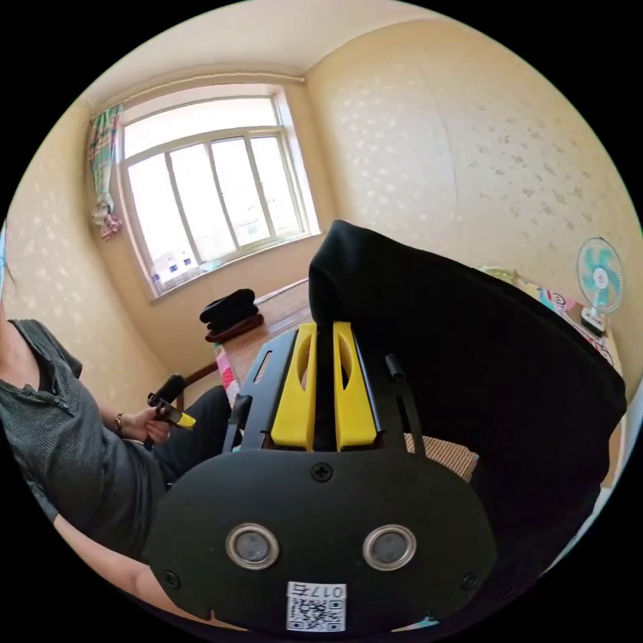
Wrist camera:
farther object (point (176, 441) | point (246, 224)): point (246, 224)
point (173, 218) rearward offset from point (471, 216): 1.2ft
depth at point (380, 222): 4.7ft
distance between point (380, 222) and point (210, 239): 5.1ft
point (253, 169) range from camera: 4.6ft
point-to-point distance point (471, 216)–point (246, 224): 6.2ft
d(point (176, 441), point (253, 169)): 7.3ft
